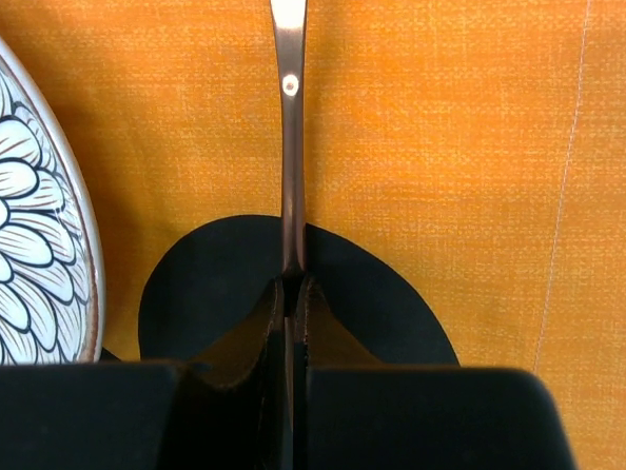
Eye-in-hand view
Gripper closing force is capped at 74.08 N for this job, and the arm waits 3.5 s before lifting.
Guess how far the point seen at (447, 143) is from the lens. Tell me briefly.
The depth is 5.2 inches.
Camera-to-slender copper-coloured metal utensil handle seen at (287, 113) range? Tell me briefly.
5.0 inches from the camera.
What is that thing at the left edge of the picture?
It's a piece of round ceramic ware, like a plate or bowl, with a petal pattern.
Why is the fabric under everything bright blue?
The fabric isn't blue; it's orange.
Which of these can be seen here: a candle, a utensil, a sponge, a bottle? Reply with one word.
Utensil
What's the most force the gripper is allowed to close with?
The closing force is capped at 74.08 N.
